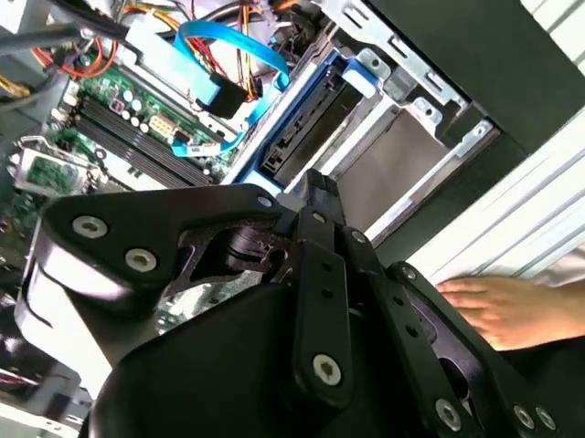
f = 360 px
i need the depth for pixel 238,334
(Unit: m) 0.072 m
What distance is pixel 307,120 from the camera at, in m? 0.186 m
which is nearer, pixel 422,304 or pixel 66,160 pixel 422,304
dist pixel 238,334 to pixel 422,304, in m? 0.065 m
